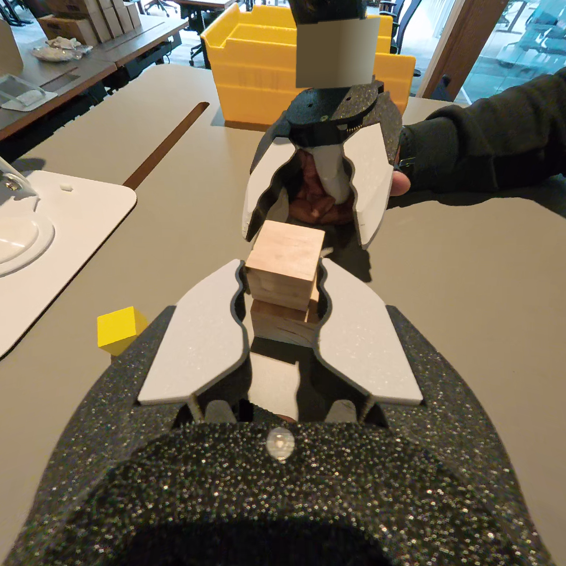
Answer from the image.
Give the depth of pixel (507, 354) relative to the camera. Measure in inches. A rough figure will do. Answer in a sentence.
=> Pixel (507, 354) has a depth from the camera of 8 inches.
How far off is pixel (151, 178) from whoever took this picture (inches)? A rough figure will do. Answer in a sentence.
=> In camera coordinates, pixel (151, 178) has a depth of 12 inches.
Tell me how far it is between pixel (416, 84) and pixel (388, 404). Measure in inches. A rough figure will do. Answer in a sentence.
=> The distance from pixel (416, 84) to pixel (388, 404) is 158 inches.
